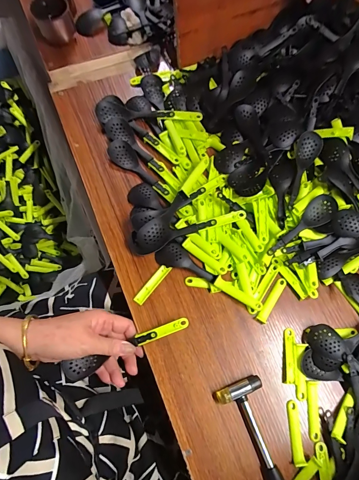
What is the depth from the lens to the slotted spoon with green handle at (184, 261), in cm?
42.4
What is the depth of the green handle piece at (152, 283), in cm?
42.5
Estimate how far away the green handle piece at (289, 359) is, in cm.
41.1
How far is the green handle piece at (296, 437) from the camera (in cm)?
38.3
